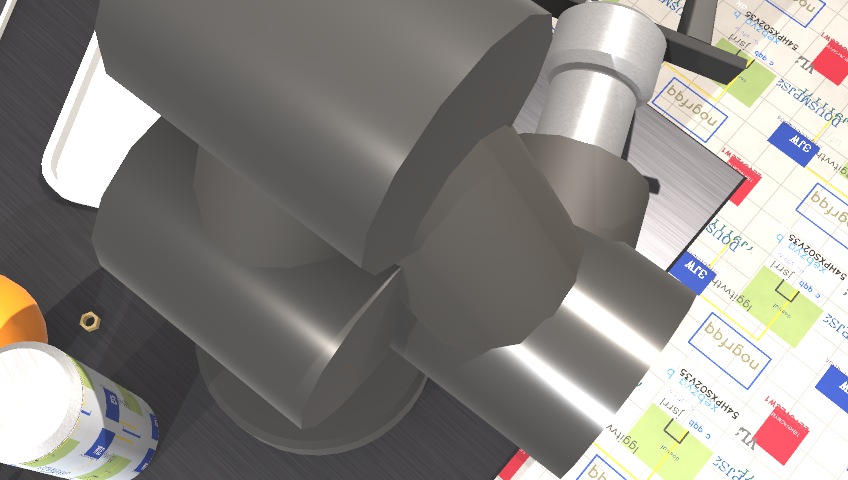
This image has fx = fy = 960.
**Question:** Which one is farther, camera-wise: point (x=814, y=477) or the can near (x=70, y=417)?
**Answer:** Point (x=814, y=477)

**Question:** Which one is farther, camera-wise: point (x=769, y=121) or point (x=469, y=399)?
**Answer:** Point (x=769, y=121)

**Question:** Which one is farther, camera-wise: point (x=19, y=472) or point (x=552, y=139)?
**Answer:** Point (x=19, y=472)

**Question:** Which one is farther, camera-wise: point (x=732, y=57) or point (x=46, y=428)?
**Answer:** Point (x=732, y=57)

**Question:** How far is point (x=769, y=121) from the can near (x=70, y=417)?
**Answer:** 1.098 m

